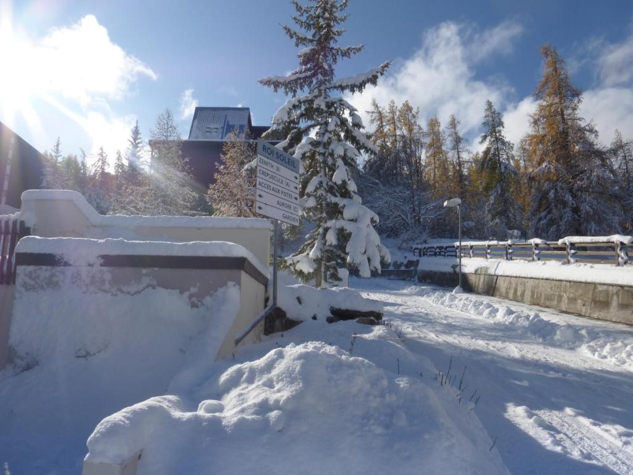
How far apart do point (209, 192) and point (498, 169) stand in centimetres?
2722

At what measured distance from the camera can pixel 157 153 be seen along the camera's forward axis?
29.9 metres

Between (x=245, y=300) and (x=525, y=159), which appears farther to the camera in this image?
(x=525, y=159)

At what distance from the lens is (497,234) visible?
1453 inches

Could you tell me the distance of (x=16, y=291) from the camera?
14.8 ft

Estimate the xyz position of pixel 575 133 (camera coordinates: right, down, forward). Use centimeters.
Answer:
(1646, -657, 2302)

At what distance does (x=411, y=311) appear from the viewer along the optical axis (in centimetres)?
1277

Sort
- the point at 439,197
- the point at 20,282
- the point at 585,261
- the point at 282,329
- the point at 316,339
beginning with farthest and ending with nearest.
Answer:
the point at 439,197 → the point at 585,261 → the point at 282,329 → the point at 316,339 → the point at 20,282

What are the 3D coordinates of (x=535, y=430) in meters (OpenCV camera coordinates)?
(2.26, 1.99, 3.74)

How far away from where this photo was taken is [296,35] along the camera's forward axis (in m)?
14.9

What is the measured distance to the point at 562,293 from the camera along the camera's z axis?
13.8 metres

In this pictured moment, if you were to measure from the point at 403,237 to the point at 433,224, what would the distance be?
17.5 ft

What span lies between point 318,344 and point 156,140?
106 feet

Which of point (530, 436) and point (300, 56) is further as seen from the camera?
point (300, 56)

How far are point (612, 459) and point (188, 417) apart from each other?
372cm

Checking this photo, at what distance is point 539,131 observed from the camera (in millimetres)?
24609

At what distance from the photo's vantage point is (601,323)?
426 inches

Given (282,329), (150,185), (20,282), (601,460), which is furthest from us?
(150,185)

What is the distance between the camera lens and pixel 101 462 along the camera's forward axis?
77.0 inches

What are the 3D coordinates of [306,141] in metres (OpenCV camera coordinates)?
(-0.38, -3.55, 13.50)

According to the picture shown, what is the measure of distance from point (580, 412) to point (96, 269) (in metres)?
6.20

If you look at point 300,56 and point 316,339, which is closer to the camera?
point 316,339

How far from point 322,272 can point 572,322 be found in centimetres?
804
